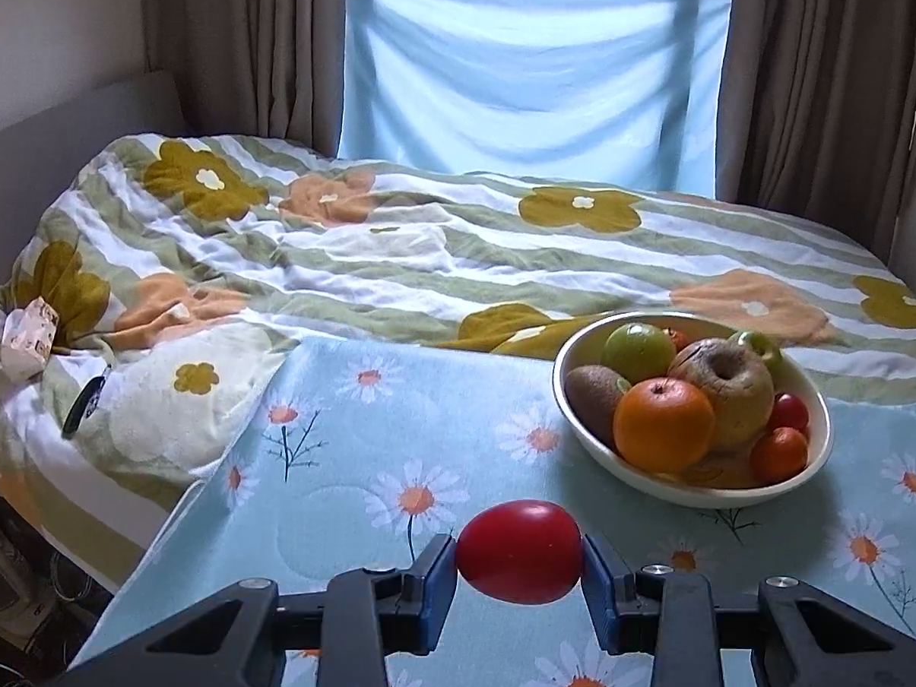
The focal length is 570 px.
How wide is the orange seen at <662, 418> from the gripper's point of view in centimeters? 5.5
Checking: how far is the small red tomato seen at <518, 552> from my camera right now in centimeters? 13.8
